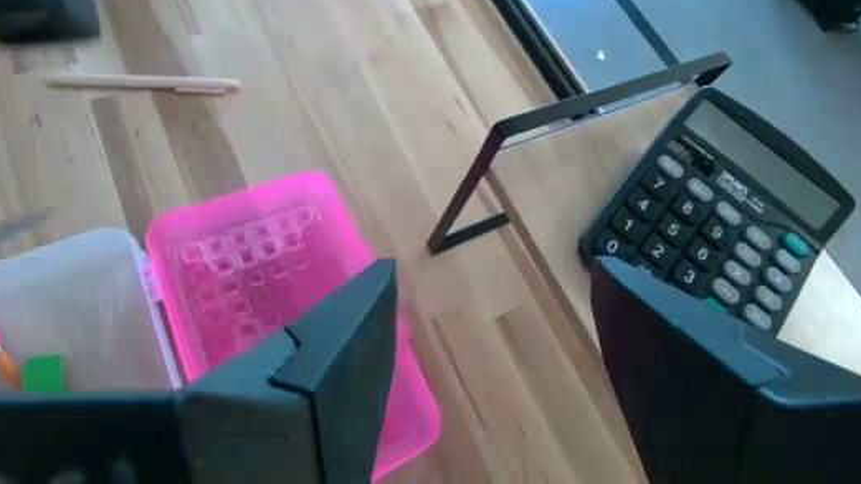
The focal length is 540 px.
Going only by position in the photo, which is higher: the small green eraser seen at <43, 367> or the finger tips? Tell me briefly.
In the photo, the finger tips appear higher than the small green eraser seen at <43, 367>.
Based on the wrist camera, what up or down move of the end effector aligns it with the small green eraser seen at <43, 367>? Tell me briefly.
Offset is 16.0 cm down.
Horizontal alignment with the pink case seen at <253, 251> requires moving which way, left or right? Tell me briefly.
My answer: left.
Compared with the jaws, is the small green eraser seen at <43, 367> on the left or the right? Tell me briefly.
Pretty sure it's left.
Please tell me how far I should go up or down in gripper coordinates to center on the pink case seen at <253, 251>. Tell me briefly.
You'd move 13.0 cm down.
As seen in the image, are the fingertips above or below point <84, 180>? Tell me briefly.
The fingertips appear below point <84, 180> in the image.
